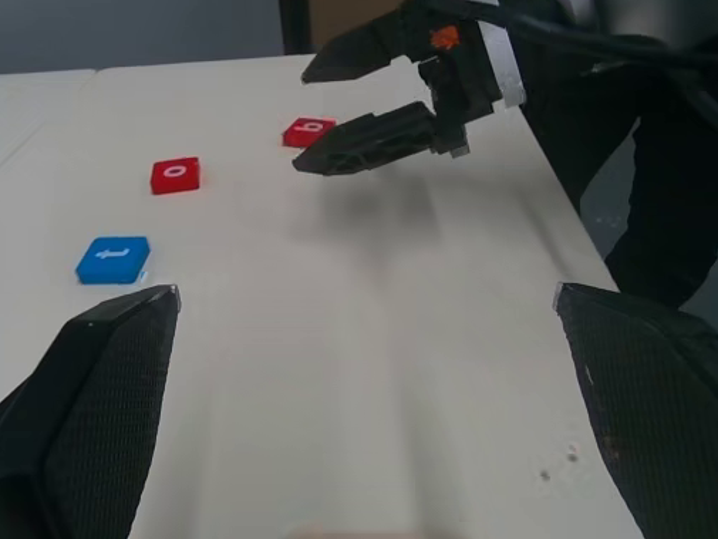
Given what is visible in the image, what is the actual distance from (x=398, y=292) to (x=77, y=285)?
0.559ft

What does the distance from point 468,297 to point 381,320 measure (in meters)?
0.045

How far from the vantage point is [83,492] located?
6.4cm

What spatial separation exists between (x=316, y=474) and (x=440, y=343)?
8.1 centimetres

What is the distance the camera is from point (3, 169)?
40.3 centimetres

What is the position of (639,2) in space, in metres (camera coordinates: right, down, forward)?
(0.119, -0.114, 0.239)

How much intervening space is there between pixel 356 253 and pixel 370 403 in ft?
0.319

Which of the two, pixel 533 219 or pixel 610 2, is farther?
pixel 533 219

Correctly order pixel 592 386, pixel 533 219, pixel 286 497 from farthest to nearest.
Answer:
pixel 533 219, pixel 286 497, pixel 592 386

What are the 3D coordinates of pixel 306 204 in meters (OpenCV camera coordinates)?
(-0.032, -0.040, 0.343)

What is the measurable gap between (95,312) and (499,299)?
0.219 meters

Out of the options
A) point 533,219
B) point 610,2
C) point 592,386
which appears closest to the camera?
point 592,386

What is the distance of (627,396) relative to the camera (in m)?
0.084

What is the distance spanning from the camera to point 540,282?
0.282 meters

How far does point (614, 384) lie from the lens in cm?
8.8

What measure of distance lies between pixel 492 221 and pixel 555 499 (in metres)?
0.165

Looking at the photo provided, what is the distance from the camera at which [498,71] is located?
256 mm

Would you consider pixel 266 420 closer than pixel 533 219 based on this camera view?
Yes

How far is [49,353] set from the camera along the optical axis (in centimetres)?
7.0

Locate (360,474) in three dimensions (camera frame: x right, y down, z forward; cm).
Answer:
(0.0, 7.3, 20.3)

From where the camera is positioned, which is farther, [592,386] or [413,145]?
[413,145]

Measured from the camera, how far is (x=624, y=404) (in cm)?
8.5

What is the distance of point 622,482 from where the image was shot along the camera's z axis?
8.7cm
